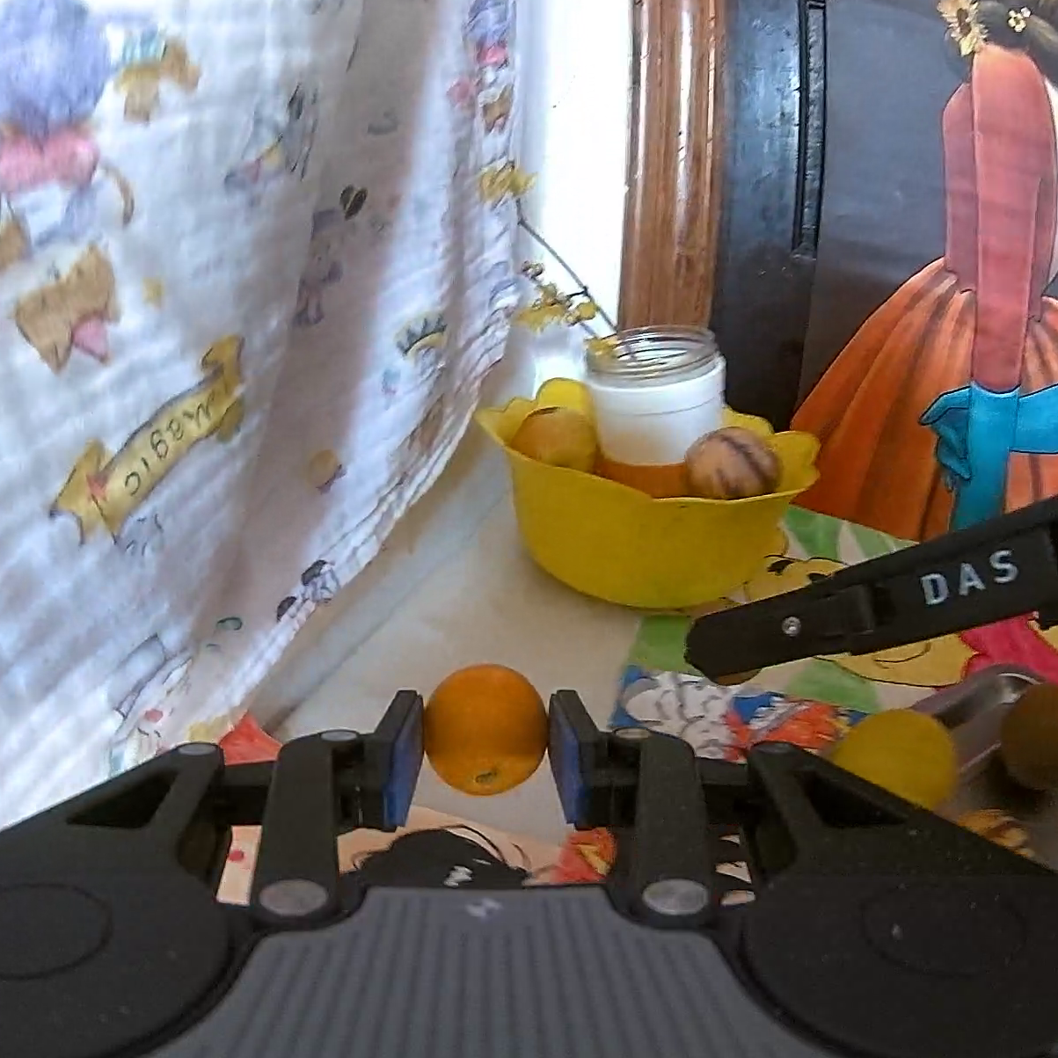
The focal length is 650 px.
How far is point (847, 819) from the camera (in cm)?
7.6
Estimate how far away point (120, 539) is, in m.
0.142
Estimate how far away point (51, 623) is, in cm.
12.6
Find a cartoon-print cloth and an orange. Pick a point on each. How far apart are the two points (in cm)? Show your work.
Cartoon-print cloth: at (144, 243), depth ≈ 12.3 cm
Orange: at (486, 718), depth ≈ 15.1 cm
Difference in the image plane ≈ 13.5 cm
Depth difference = 15.1 - 12.3 = 2.8 cm
Distance = √(difference in the image plane² + depth difference²) = √(13.5² + 2.8²) = 13.8 cm
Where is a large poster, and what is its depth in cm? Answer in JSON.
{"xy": [955, 334], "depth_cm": 56.7}
